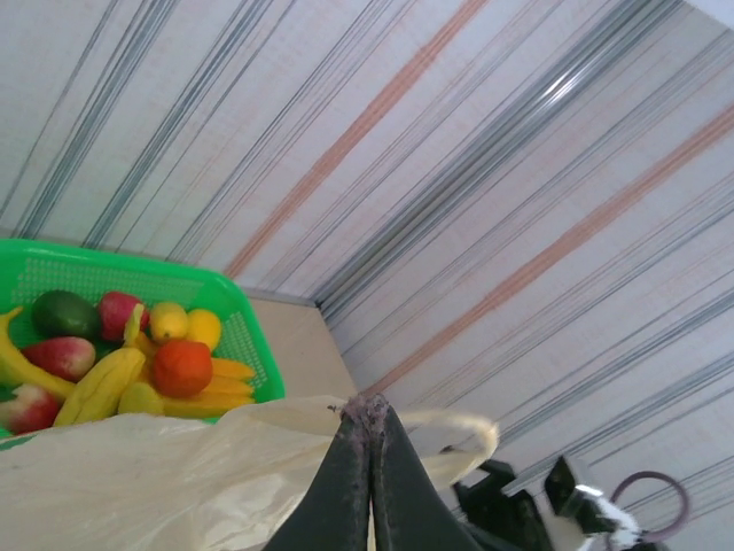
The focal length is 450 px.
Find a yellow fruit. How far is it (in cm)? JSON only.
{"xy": [169, 320], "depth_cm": 60.4}
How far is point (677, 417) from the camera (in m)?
0.694
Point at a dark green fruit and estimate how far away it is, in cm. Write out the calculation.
Pixel: (60, 312)
Edge pixels: (65, 335), (67, 291)
Size in pixels = sqrt((67 - 65)^2 + (335 - 291)^2) = 44 px
Physical size: about 5.4 cm
Distance = focal length * physical size / size in pixels = 450 * 5.4 / 44 = 55.2 cm
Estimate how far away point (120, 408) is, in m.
0.478
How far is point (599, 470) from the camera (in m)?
0.742
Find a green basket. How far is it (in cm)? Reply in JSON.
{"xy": [34, 266], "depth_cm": 53.1}
